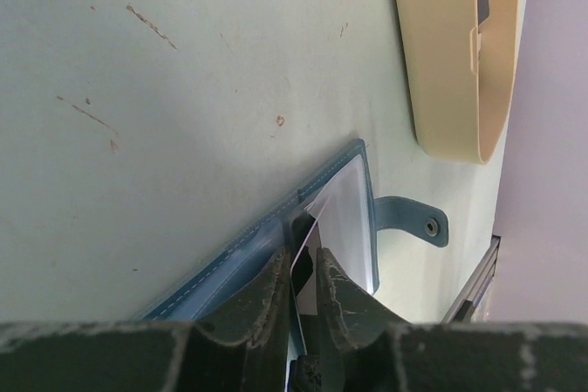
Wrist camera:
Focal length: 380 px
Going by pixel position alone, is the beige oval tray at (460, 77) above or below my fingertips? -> Above.
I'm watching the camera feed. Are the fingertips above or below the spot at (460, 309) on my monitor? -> Above.
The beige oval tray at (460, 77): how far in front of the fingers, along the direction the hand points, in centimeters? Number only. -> 9.9
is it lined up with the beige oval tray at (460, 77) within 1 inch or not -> No.
